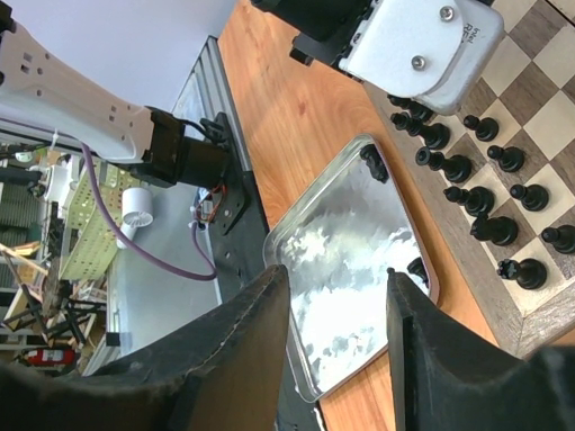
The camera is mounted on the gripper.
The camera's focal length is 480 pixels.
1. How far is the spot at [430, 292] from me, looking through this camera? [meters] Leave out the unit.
0.324
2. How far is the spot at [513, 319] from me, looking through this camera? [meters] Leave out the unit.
0.258
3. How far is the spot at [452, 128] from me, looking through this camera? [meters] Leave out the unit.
0.324
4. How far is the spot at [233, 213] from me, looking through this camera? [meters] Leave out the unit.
0.645
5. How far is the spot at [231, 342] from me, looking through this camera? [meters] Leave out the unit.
0.091
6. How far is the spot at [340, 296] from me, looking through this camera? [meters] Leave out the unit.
0.426
